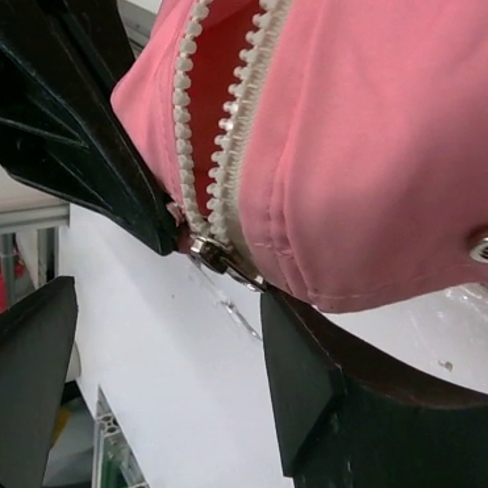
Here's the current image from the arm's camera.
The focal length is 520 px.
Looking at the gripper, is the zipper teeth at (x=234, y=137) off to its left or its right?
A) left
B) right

B)

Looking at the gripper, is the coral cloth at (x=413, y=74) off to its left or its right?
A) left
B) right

B)

